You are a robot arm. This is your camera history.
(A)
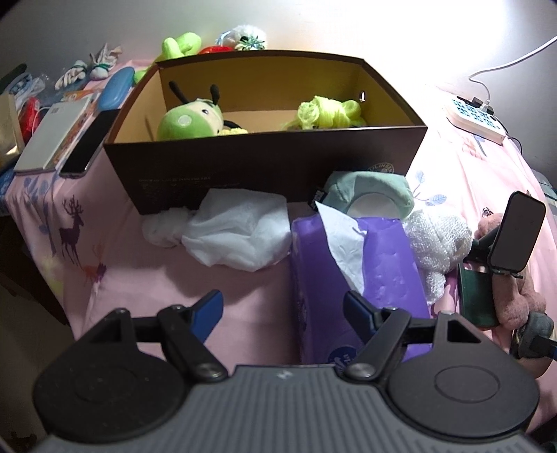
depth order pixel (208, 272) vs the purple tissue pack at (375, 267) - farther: Pixel (208, 272)
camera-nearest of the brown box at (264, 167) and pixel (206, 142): Pixel (206, 142)
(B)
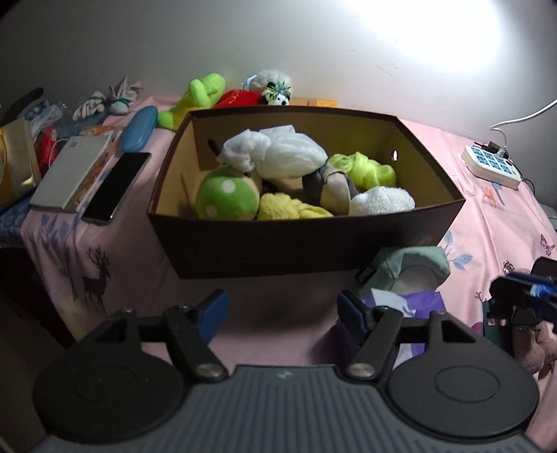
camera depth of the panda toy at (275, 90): 52.2 cm
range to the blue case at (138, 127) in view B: 45.4 cm
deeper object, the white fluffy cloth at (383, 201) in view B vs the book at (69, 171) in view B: The book
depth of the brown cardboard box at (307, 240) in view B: 23.1 cm
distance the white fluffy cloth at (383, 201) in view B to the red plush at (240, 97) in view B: 40.7 cm
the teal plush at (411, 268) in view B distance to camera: 23.8 cm
